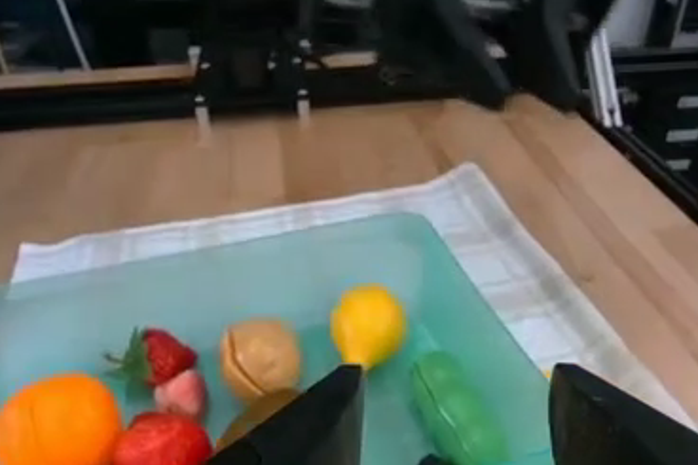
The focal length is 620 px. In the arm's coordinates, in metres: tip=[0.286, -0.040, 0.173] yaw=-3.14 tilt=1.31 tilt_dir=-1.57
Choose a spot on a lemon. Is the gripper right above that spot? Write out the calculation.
Lemon: at (367, 316)
Where the gripper would land: below the image
Error right in the image ~ -0.030 m
Error up in the image ~ 0.192 m
Image right, in the arm's axes = (cos(yaw), sin(yaw)) = (cos(-3.14), sin(-3.14)) = (-1.000, -0.002)
Image up, in the arm's axes = (-sin(yaw), cos(yaw)) = (0.002, -1.000)
Move = error right * image right + error up * image up = -0.030 * (-1.000, -0.002) + 0.192 * (0.002, -1.000) = (0.030, -0.192) m
Target = tip + move = (0.286, -0.040) + (0.030, -0.192) = (0.316, -0.232) m
Distance to move = sqrt(0.030**2 + (-0.192)**2) = 0.194 m
Lined up (within 0.02 m)? 0.194 >= 0.02, so no
